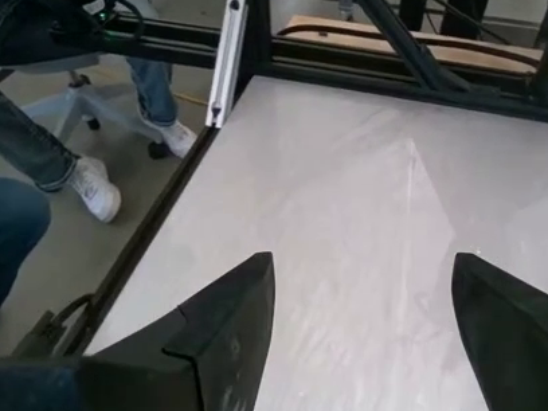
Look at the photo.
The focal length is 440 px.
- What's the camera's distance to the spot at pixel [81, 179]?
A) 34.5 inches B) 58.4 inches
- B
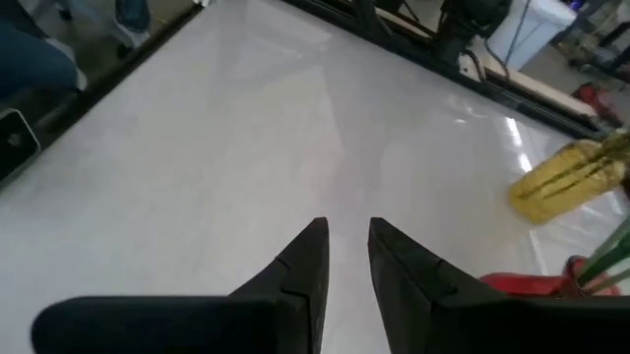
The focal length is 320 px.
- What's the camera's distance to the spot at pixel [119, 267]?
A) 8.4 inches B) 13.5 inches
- A
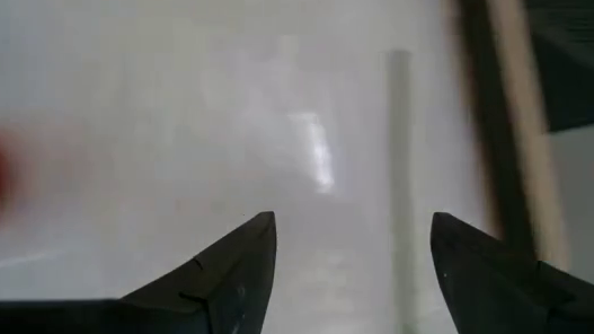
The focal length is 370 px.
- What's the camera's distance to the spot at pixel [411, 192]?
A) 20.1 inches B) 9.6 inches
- B
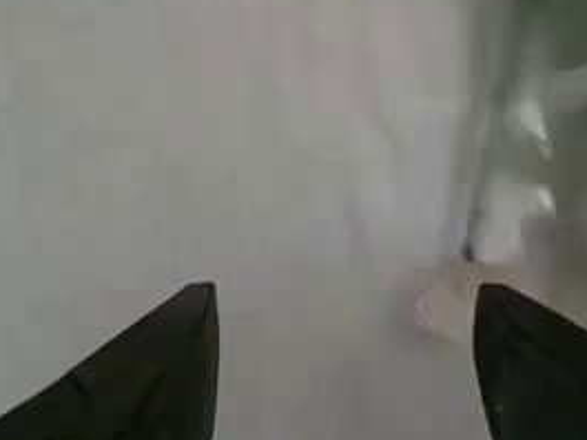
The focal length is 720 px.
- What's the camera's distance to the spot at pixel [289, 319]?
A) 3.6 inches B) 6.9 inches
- B
